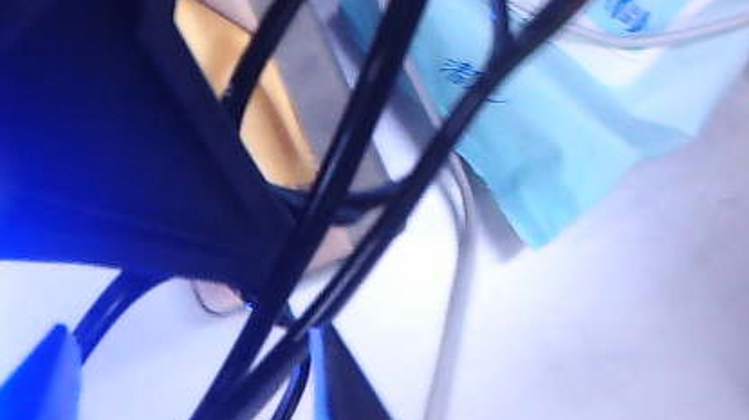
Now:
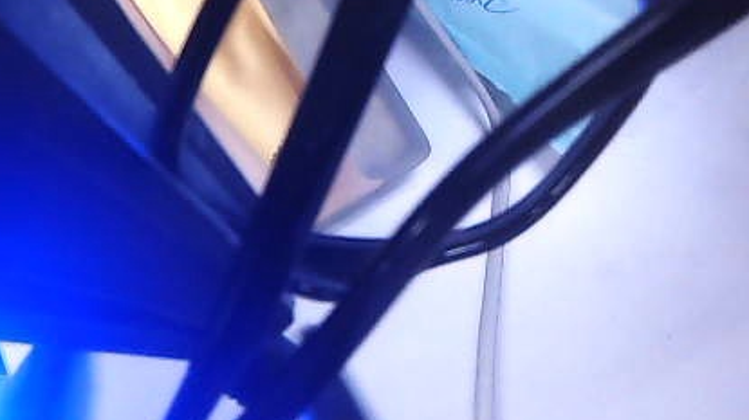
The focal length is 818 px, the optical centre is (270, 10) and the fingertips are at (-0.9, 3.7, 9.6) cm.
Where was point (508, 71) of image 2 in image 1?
[489, 158]
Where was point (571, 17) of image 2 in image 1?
[558, 116]
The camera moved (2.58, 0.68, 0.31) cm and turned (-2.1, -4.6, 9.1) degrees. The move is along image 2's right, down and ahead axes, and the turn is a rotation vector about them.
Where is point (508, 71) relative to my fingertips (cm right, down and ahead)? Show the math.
Same point in image 1: (489, 158)
Lens distortion: small
Without the rotation = (489, 158) rotated by (2.1, 4.6, -9.1) degrees = (578, 88)
Parallax in x = 578 - 508 = 70 px
Pixels from centre = 578 - 270 = 308 px
Depth = (focal length · move right - pixels from centre · move ahead) / parallax = (818 · 2.58 - 308 · 0.31) / 70 = (2110.44 - 95.48) / 70 = 2014.96 / 70 = 28.8 cm
Right of the camera = (x - centre x) · depth / focal length = (508 - 270) · 28.8 / 818 = 8.4 cm
Down from the camera = (y - centre y) · depth / focal length = (71 - 10) · 28.8 / 818 = 2.1 cm
From the fingertips = (right, down, depth) - fingertips = (8.4, 2.1, 28.8) - (-0.9, 3.7, 9.6) = (9.3, -1.6, 19.2) cm
Would the fingertips close on that exact spot? no
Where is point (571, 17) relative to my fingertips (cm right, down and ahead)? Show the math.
Same point in image 1: (558, 116)
Lens distortion: small
Without the rotation = (558, 116) rotated by (2.1, 4.6, -9.1) degrees = (644, 35)
Parallax in x = 644 - 571 = 73 px
Pixels from centre = 644 - 270 = 374 px
Depth = (focal length · move right - pixels from centre · move ahead) / parallax = (818 · 2.58 - 374 · 0.31) / 73 = (2110.44 - 115.94) / 73 = 1994.5 / 73 = 27.3 cm
Right of the camera = (x - centre x) · depth / focal length = (571 - 270) · 27.3 / 818 = 10.0 cm
Down from the camera = (y - centre y) · depth / focal length = (17 - 10) · 27.3 / 818 = 0.2 cm
From the fingertips = (right, down, depth) - fingertips = (10.0, 0.2, 27.3) - (-0.9, 3.7, 9.6) = (10.9, -3.5, 17.7) cm
Would the fingertips close on that exact spot? no
